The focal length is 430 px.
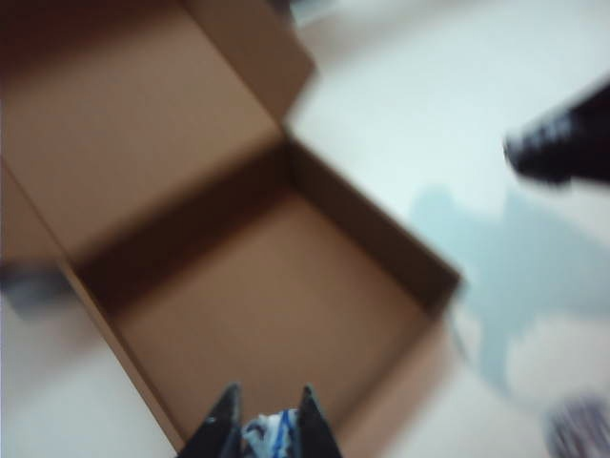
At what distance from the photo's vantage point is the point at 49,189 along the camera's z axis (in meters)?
0.317

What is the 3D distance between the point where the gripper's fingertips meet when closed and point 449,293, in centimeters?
23.0

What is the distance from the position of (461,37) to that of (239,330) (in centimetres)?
48.9

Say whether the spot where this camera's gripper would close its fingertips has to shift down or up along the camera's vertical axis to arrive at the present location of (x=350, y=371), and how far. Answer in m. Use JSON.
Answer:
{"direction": "down", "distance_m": 0.067}

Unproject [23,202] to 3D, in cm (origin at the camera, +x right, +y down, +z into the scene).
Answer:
(-20.1, -1.9, 30.2)

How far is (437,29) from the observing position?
0.594 meters

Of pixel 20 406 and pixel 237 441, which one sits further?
pixel 20 406

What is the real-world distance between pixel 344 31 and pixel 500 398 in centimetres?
48.6

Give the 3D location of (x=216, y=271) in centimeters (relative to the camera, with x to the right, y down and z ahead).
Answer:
(-8.2, 3.5, 36.7)

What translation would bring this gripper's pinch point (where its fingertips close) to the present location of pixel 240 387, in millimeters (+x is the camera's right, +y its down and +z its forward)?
(-43, 75, 216)

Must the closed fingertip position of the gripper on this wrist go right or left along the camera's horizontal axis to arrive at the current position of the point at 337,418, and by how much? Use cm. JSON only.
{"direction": "right", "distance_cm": 2.6}

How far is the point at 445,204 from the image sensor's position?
16.34 inches

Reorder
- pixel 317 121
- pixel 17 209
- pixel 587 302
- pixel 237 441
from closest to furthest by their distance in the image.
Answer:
1. pixel 237 441
2. pixel 17 209
3. pixel 587 302
4. pixel 317 121

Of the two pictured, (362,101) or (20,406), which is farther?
(362,101)

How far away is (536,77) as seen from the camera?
53.6 centimetres

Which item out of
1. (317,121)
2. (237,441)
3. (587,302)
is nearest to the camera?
(237,441)

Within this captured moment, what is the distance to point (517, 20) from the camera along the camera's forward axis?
2.010 feet

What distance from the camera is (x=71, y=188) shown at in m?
0.321

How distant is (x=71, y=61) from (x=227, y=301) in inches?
9.18

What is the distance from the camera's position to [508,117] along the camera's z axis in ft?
1.610

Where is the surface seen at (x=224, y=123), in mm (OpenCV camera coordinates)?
(-76, -91, 369)

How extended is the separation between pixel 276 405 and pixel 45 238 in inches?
7.73

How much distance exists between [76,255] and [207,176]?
109mm

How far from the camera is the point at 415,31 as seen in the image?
590 millimetres

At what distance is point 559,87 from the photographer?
0.525 meters

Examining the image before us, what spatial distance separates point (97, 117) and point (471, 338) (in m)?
0.341

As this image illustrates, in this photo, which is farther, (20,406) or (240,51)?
(240,51)
